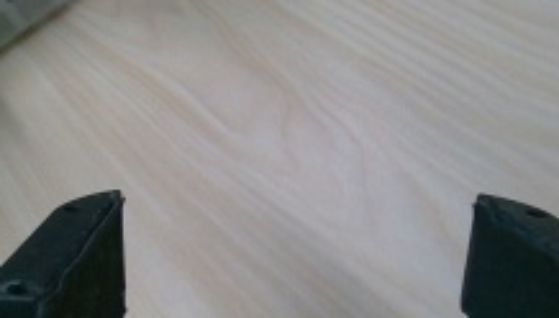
> Point [455, 288] vs point [316, 80]: is the first one farther from the camera?
1) Yes
2) No
2
> Could you estimate how far point [396, 296] is from the camera?
1) 17.2 cm
2) 31.3 cm
3) 103.4 cm
4) 56.9 cm
1
> Let me know the depth of point [521, 298].
1) 67.3 cm
2) 33.9 cm
3) 17.1 cm
4) 8.6 cm
4
> What's the camera depth reading for point [247, 152]?
1) 14.9 cm
2) 10.2 cm
3) 21.8 cm
4) 7.0 cm
3
> Measure how far point [414, 101] and point [455, 288] are from each other.
1) 0.9 cm
2) 3.6 cm
3) 7.4 cm
4) 1.8 cm
3
> Report the depth value at point [511, 142].
1) 11.2 cm
2) 19.3 cm
2
